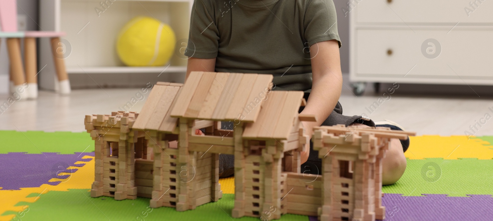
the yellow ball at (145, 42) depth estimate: 2.97 m
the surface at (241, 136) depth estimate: 1.15 m
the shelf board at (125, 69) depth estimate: 2.96 m
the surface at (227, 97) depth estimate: 1.17 m
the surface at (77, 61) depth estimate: 3.12 m
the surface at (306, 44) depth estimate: 1.45 m
